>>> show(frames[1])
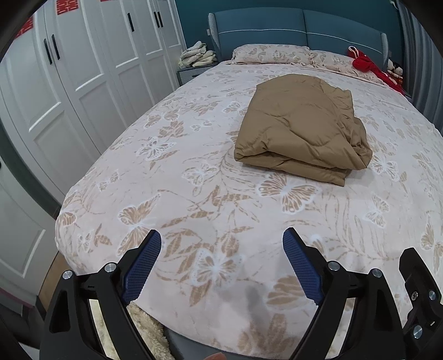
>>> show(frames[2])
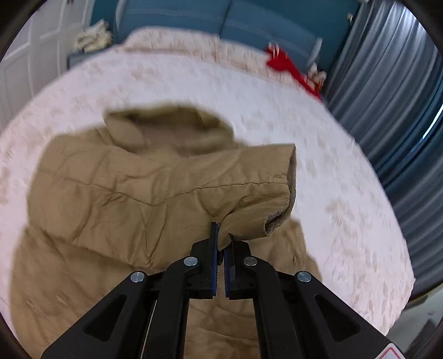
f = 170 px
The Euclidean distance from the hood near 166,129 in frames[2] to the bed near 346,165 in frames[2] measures 67 centimeters.
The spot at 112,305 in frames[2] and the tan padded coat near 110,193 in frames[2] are 18 centimeters apart.
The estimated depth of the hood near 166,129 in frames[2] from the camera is 33 centimeters.
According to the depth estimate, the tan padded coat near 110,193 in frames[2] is 19 centimeters from the camera.
